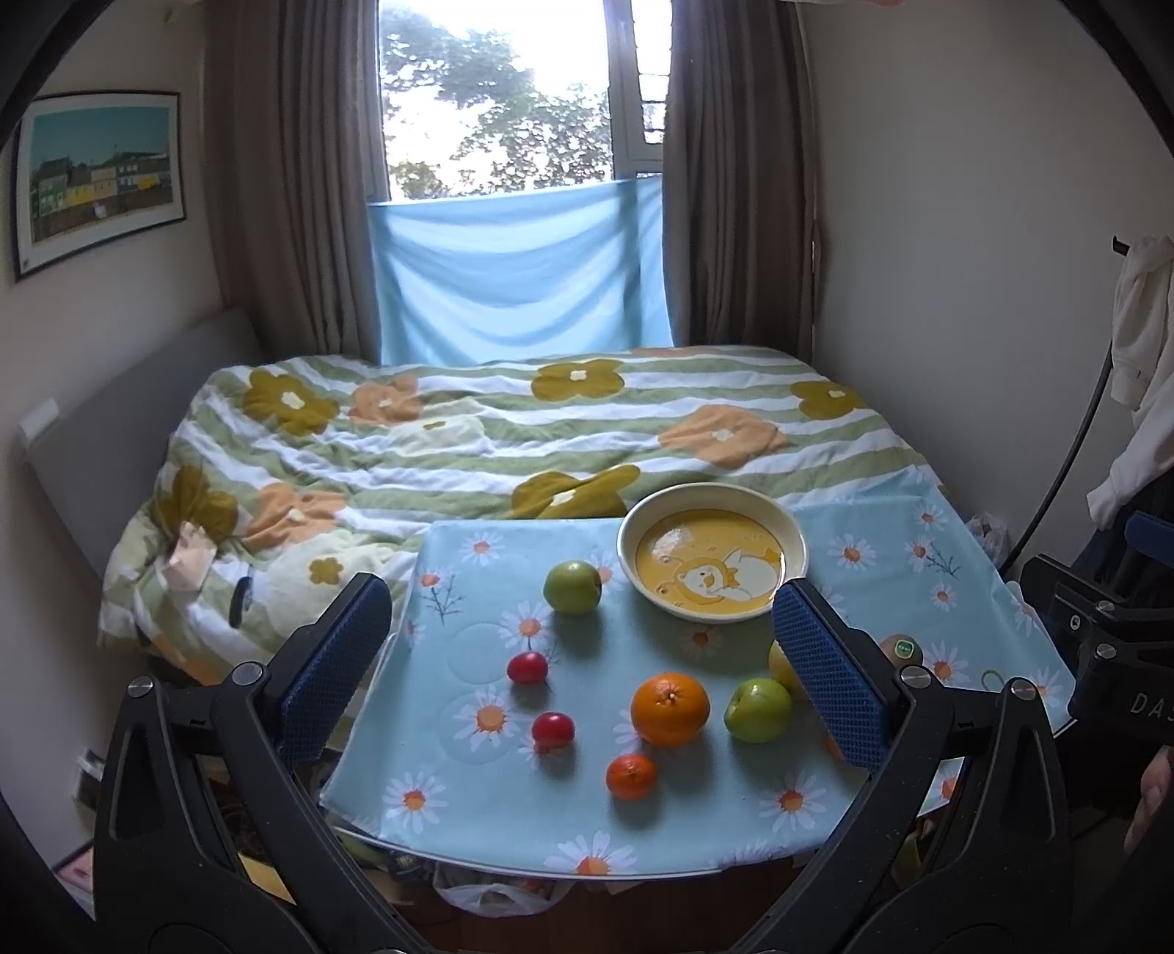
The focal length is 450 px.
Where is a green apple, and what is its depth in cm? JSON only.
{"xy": [573, 585], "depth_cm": 39.8}
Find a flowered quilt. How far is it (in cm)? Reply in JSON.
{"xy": [478, 441], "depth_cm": 106.6}
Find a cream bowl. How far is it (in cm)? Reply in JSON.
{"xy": [714, 563], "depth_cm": 45.3}
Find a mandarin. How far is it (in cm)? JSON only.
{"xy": [632, 776], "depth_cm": 25.2}
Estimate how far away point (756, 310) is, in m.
1.550
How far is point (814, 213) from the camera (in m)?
1.293
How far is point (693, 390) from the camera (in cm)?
121.2
